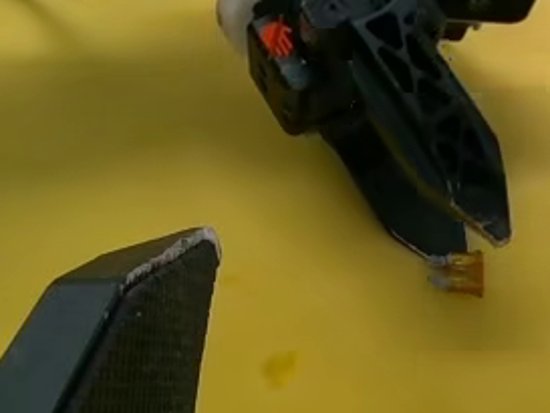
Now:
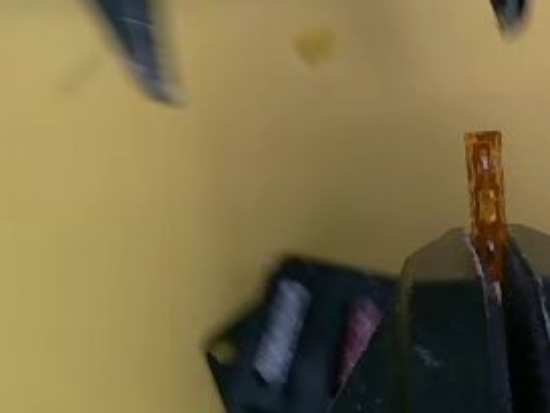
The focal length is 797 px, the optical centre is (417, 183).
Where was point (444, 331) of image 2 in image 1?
on the gripper
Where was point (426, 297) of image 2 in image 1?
on the gripper
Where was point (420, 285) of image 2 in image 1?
on the gripper
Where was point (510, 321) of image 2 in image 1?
on the gripper
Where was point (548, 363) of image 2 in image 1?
on the gripper
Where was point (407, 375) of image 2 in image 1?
on the gripper
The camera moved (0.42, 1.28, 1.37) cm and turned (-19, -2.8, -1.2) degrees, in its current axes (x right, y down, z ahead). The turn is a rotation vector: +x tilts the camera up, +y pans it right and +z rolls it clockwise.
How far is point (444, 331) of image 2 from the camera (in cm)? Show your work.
Match in image 1: it moves with the camera, so can't triangulate
Depth by eye ≈ 7.0 cm
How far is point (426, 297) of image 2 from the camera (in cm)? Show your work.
Match in image 1: it moves with the camera, so can't triangulate
Depth by eye ≈ 7.4 cm
